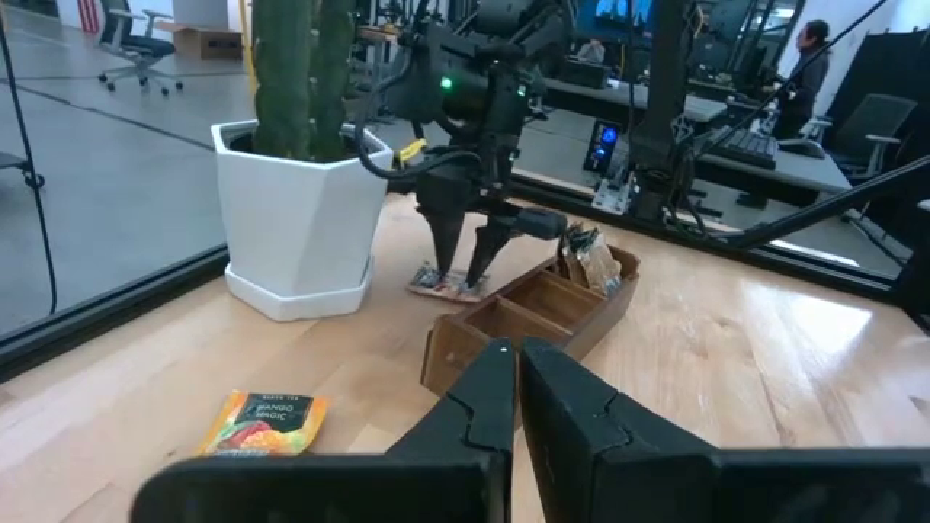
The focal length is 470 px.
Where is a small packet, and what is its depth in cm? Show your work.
Position in the image: (266, 426)
Opposite edges: (214, 423), (320, 423)
Size in the image = 320 - 214 = 106 px
Real size ≈ 6.5 cm
Distance from the camera = focal length * real size / size in the image = 470 * 6.5 / 106 = 28.8 cm
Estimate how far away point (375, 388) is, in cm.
34.2
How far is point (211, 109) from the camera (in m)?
3.586
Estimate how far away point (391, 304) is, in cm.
44.2
